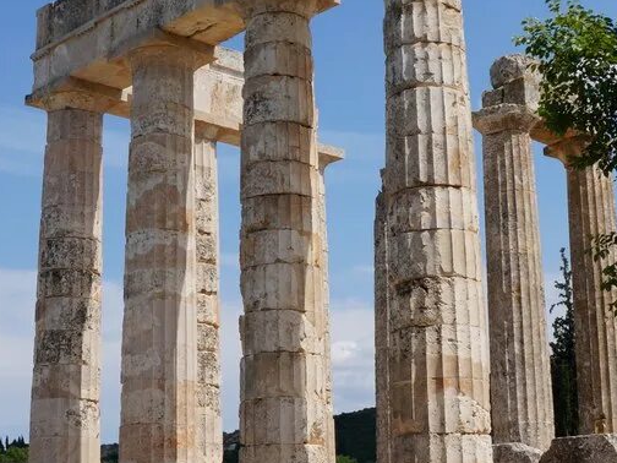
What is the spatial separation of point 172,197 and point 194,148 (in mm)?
2110

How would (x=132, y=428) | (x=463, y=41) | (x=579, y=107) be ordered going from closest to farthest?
(x=579, y=107) < (x=463, y=41) < (x=132, y=428)

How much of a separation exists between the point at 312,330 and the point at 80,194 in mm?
5920

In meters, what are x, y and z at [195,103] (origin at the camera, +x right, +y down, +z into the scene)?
(-1.97, -2.23, 21.55)

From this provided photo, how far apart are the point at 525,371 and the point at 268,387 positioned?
6083mm

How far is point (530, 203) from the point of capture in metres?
21.4

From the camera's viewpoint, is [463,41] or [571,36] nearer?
[571,36]

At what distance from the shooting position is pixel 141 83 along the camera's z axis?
19.1 meters

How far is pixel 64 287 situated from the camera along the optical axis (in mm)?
19995

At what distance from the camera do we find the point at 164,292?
18.3 metres

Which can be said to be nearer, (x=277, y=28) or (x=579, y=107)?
(x=579, y=107)

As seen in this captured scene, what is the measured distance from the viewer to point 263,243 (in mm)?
16302

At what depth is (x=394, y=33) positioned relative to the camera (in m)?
15.1

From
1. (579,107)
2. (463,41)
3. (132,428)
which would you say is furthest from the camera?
(132,428)

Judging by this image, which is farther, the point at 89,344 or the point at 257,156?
the point at 89,344

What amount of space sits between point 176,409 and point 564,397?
18.6 m

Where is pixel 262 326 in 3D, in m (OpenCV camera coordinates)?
(-0.59, 1.22, 16.09)

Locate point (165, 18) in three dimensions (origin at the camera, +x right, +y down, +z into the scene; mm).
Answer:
(-2157, -3211, 18712)

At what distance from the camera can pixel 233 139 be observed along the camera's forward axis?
2306 cm

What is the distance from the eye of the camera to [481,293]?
14626mm

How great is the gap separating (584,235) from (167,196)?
24.2 ft

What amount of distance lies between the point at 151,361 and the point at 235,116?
6.16m

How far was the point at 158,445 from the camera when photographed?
17905mm
